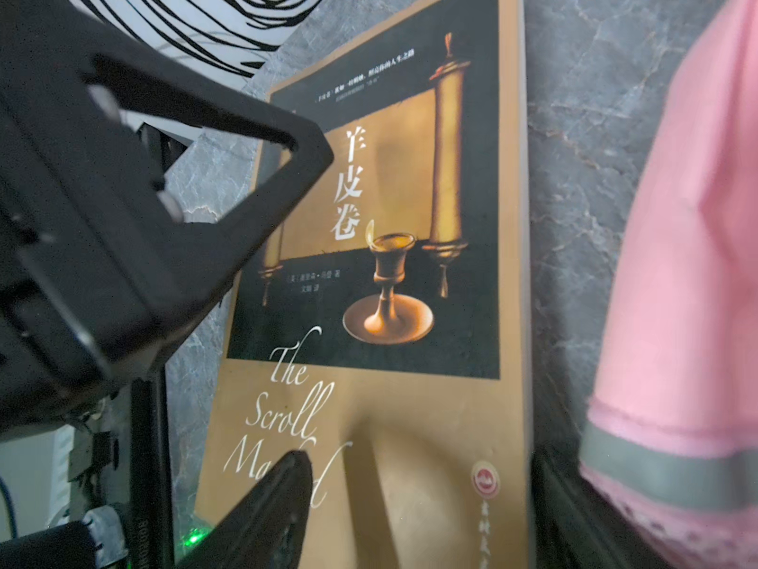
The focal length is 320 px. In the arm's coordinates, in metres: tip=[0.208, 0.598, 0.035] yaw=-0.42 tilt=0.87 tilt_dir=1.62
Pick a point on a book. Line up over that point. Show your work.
Book: pixel (377, 360)
Going straight down, the gripper lands at: (416, 463)
Offset right in the image: about -0.016 m
Offset up in the image: about 0.029 m
Image right, in the arm's axes = (cos(yaw), sin(yaw)) = (cos(-0.42), sin(-0.42)) = (0.913, -0.408)
Image up, in the arm's axes = (-sin(yaw), cos(yaw)) = (0.408, 0.913)
Move = offset right * image right + offset up * image up = -0.016 * (0.913, -0.408) + 0.029 * (0.408, 0.913) = (-0.003, 0.033) m
New position = tip + move = (0.208, 0.598) + (-0.003, 0.033) = (0.205, 0.631) m
Length of the move = sqrt((-0.003)^2 + 0.033^2) = 0.033 m
Lined up already (within 0.02 m)? 0.033 >= 0.02, so no
